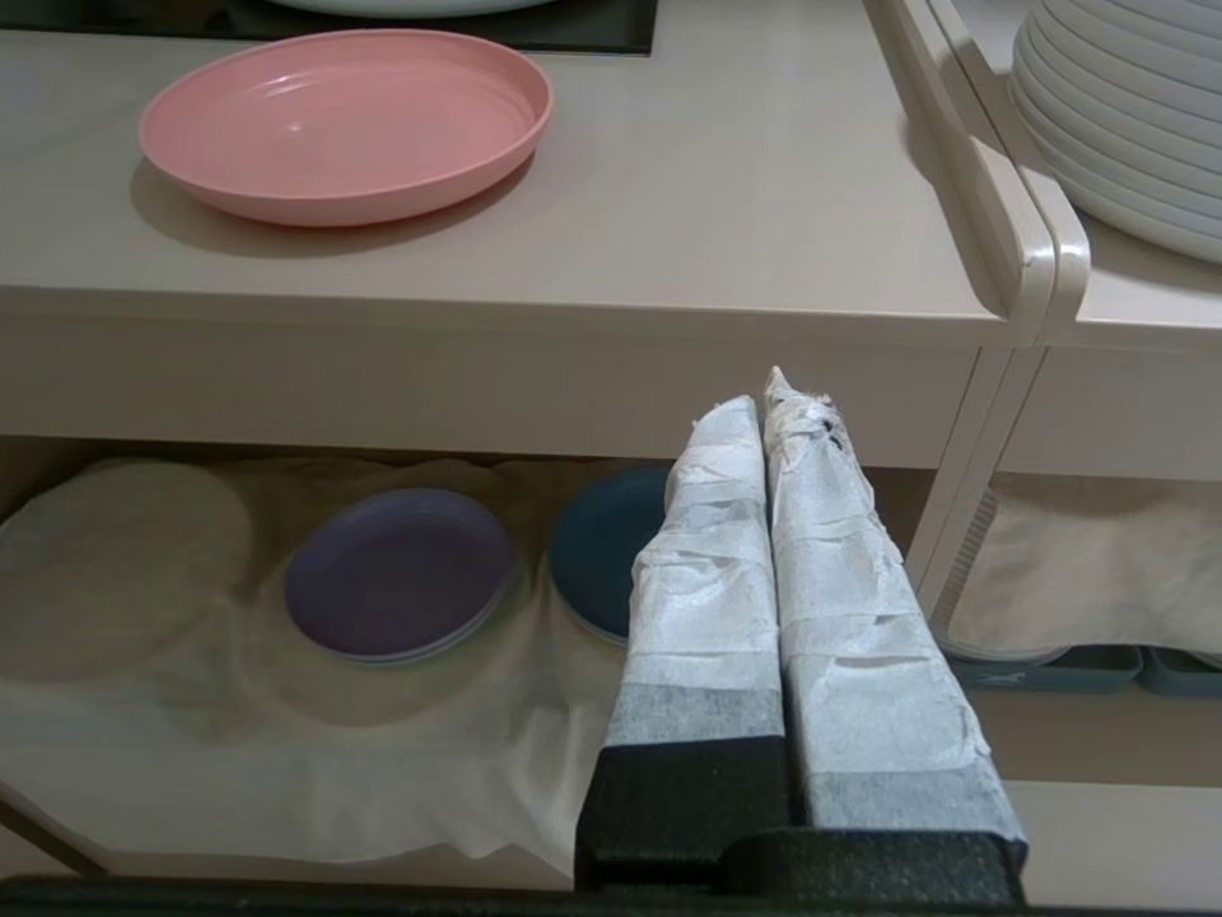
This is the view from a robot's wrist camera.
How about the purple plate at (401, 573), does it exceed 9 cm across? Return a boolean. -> true
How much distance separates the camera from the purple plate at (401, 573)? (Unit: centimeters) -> roughly 74.7 cm
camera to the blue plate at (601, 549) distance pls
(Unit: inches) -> roughly 29.6 in
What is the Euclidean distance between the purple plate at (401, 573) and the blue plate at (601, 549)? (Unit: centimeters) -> roughly 18.3 cm
